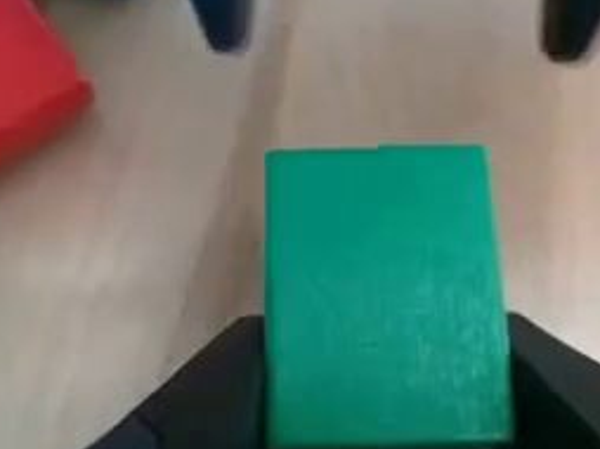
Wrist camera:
**Question:** Can the hand, opened 7 centimeters, get around the green block at (388, 350)? Answer yes or no.
**Answer:** yes

**Question:** Tell me the distance between the camera and the green block at (388, 350). Report lengths in cm.
**Answer:** about 9.5 centimeters

